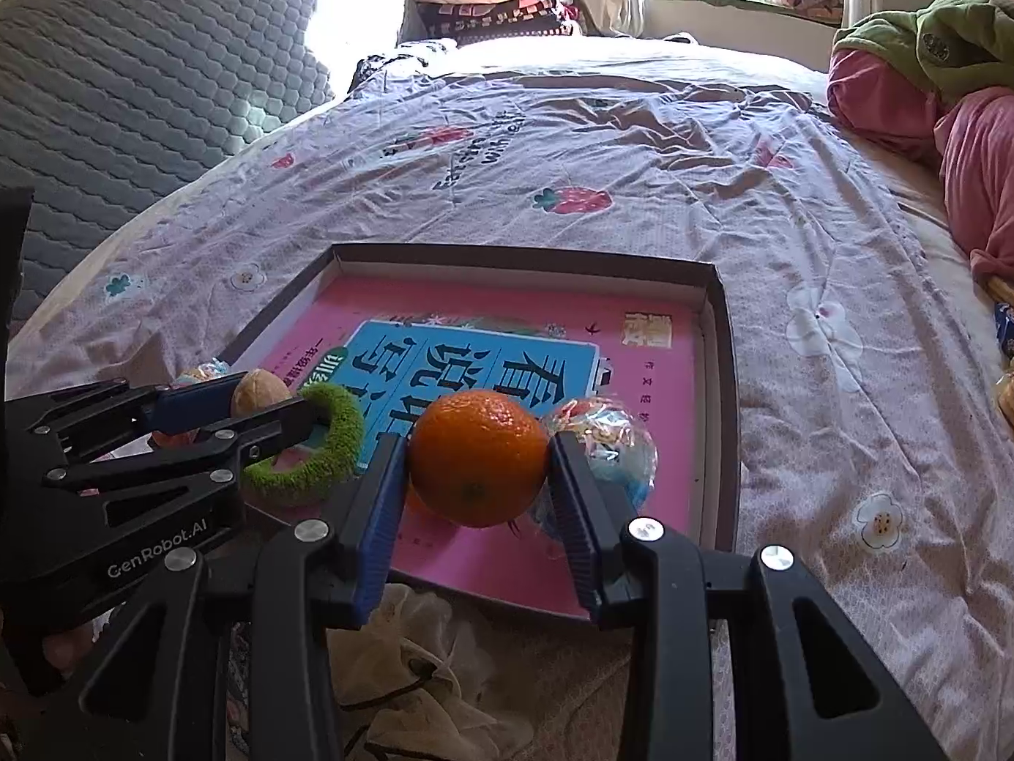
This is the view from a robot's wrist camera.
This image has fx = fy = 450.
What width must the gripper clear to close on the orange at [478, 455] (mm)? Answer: 36 millimetres
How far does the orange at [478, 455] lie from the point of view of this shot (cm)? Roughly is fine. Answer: 11 centimetres
